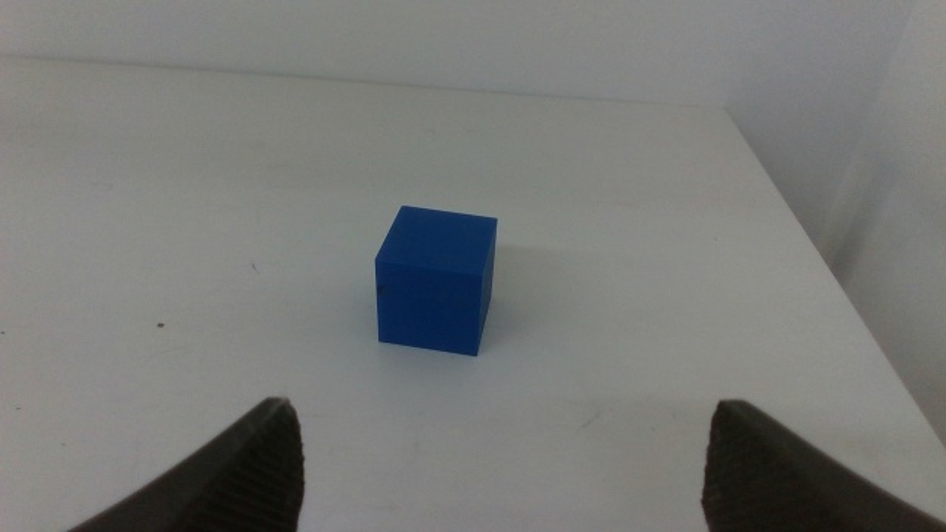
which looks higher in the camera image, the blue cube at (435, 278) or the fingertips the blue cube at (435, 278)
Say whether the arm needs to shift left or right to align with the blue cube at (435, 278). left
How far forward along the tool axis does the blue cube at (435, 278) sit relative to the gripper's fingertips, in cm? 17.9
